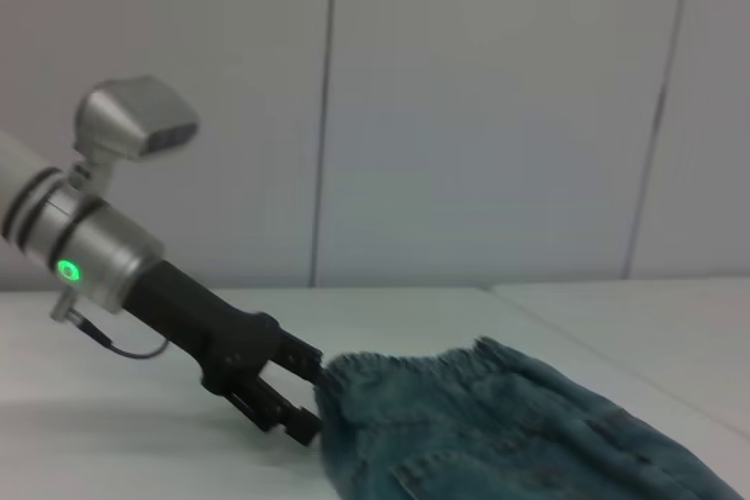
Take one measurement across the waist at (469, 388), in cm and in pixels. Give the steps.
Actual size ~ 15.7 cm
Edges: (326, 372), (564, 399)
Apparent size = sqrt((564 - 326)**2 + (399 - 372)**2) = 240 px
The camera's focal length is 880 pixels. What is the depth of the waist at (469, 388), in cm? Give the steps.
Distance from the camera = focal length * actual size / apparent size = 880 * 15.7 / 240 = 57.6 cm
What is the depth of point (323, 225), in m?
0.92
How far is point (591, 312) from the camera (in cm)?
93.8
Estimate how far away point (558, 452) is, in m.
0.56
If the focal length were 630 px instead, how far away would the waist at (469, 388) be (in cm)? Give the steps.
Distance from the camera = focal length * actual size / apparent size = 630 * 15.7 / 240 = 41.2 cm
